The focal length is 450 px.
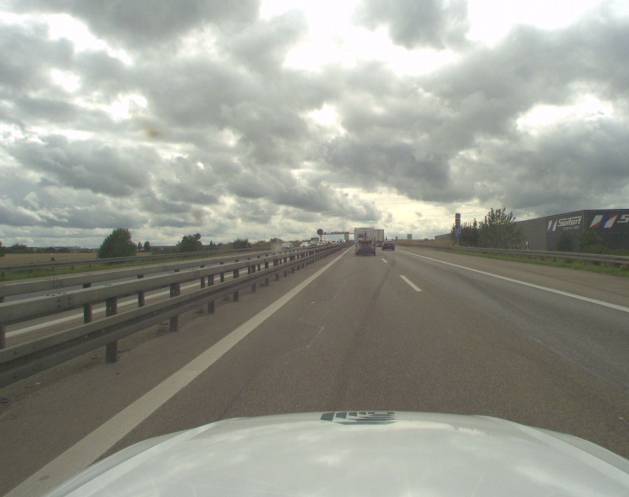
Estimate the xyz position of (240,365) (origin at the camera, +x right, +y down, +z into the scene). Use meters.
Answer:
(-0.89, 1.42, 5.70)

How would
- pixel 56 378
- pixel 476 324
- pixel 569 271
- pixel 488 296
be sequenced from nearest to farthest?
1. pixel 56 378
2. pixel 476 324
3. pixel 488 296
4. pixel 569 271

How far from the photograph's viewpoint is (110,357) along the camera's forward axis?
636 cm

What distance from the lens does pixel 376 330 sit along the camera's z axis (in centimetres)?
757

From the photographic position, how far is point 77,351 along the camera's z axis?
4897 millimetres

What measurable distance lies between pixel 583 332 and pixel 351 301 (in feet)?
18.0

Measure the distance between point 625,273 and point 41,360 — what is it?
1942 cm

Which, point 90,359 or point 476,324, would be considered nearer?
point 90,359

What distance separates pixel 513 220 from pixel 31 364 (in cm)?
6177

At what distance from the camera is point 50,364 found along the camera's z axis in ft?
14.7

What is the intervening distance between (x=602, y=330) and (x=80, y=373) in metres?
7.41

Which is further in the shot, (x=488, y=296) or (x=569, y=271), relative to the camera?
(x=569, y=271)

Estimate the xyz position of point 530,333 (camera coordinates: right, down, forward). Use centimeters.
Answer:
(344, 133, 695)

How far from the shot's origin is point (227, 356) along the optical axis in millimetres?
6133

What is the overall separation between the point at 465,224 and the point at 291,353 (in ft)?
203

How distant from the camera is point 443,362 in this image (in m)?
5.38

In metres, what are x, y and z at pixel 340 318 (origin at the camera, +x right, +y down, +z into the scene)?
(0.54, 1.35, 8.82)

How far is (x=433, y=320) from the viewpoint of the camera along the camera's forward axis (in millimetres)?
8147

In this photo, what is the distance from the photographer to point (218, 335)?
7.53 metres

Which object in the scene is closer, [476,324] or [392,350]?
[392,350]

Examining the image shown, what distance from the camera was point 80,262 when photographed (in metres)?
32.9

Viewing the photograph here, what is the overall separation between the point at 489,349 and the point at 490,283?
988 centimetres

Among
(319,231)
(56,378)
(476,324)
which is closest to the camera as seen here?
(56,378)
